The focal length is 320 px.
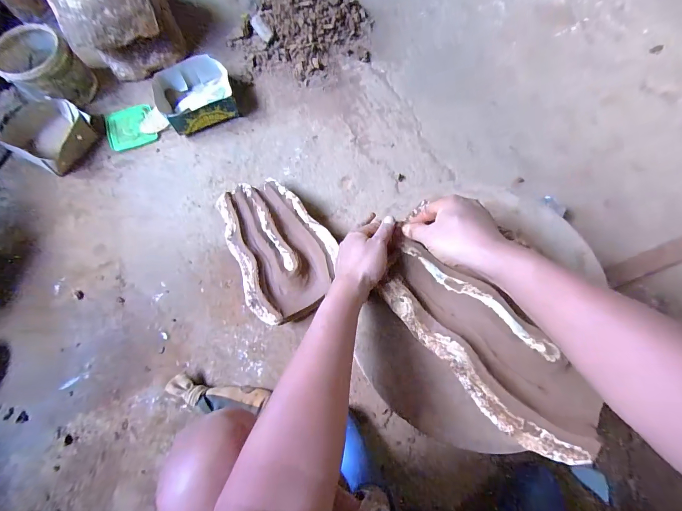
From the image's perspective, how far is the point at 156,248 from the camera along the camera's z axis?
31.74 inches

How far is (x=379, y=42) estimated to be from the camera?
3.186 feet

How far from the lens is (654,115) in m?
0.900

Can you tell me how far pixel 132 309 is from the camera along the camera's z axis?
29.22 inches

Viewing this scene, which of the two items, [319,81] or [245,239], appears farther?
[319,81]

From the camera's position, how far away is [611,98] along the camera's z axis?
2.914 feet

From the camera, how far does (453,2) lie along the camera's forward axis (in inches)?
40.10

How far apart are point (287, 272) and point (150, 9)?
784 millimetres

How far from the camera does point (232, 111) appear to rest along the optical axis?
0.869m

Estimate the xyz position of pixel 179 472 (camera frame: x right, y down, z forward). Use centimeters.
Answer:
(-14.8, 19.9, 28.9)

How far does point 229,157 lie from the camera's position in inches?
34.41

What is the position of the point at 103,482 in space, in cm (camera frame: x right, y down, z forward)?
(-47.9, 45.9, 63.7)

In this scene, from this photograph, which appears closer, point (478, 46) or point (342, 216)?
point (342, 216)

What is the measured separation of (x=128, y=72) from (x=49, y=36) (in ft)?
0.588

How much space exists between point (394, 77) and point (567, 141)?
1.687 feet

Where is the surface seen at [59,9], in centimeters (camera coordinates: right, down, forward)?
(-68.8, -60.3, 77.1)

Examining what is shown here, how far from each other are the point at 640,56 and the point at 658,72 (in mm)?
67

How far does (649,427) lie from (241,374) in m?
0.671

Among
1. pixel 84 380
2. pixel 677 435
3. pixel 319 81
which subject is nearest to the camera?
pixel 677 435

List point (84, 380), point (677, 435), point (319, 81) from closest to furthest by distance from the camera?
point (677, 435), point (84, 380), point (319, 81)

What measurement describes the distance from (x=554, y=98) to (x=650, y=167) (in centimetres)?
31.8

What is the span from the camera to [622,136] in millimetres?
891

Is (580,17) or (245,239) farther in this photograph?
(580,17)
